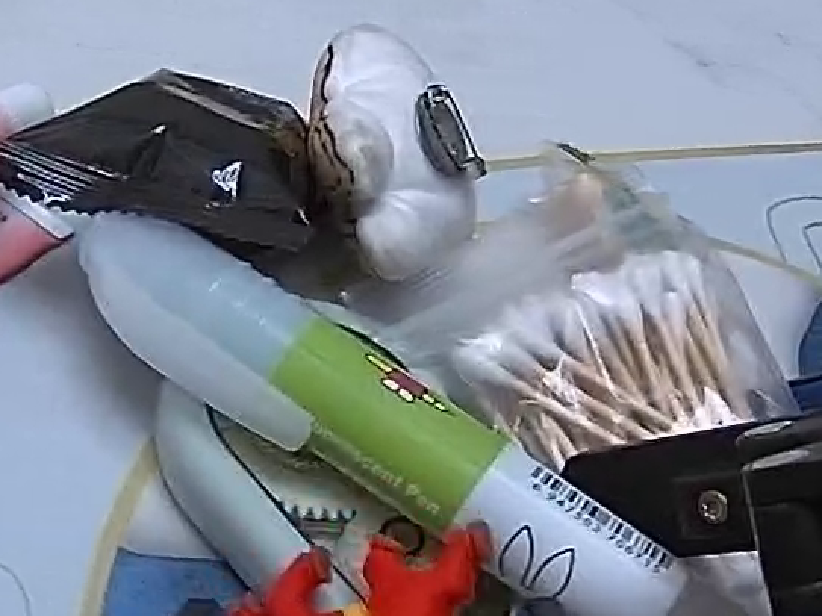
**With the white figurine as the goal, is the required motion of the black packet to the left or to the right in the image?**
Right

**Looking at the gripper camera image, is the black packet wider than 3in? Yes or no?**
No

